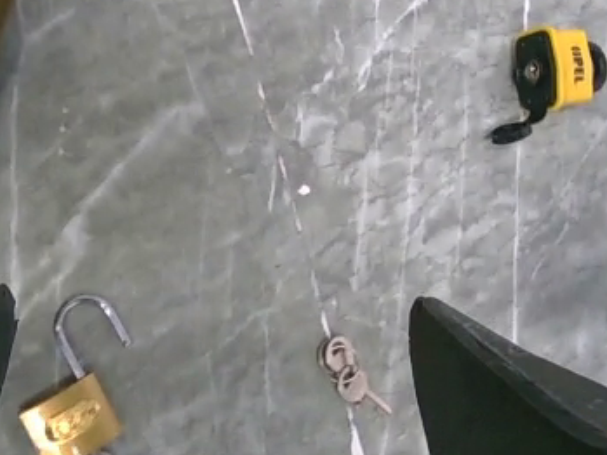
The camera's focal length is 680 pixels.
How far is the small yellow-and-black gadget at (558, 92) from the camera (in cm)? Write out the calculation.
Real size ~ 4.6 cm
Edges: (511, 79), (588, 100)
Size in the image = sqrt((588 - 511)**2 + (100 - 79)**2) = 80 px
Depth = focal length * real size / size in the image = 680 * 4.6 / 80 = 39.1 cm
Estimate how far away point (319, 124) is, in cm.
36.8
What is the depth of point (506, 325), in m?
0.397
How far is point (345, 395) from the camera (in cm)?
35.6
